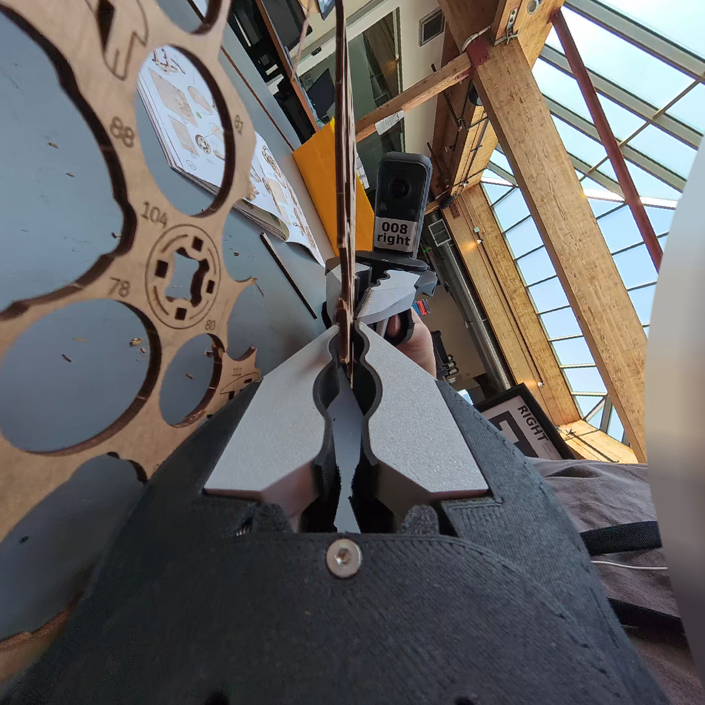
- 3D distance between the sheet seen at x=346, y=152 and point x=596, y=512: 0.30 m.
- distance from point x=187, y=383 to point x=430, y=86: 5.41 m.
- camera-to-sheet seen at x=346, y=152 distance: 0.10 m.
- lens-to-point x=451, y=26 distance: 3.94 m.
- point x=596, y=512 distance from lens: 0.23 m.
